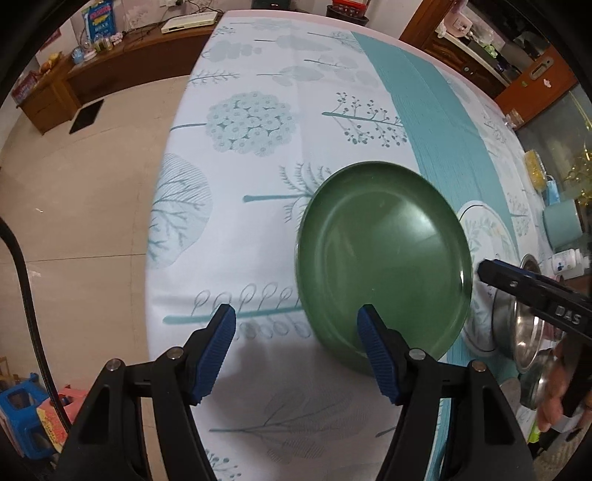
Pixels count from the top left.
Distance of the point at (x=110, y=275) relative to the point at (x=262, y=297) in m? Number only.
1.011
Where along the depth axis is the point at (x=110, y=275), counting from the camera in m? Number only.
0.765
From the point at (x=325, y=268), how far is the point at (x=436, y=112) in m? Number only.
0.320
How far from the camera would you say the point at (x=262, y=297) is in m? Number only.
0.152
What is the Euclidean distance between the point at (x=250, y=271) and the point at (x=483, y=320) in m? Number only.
0.261
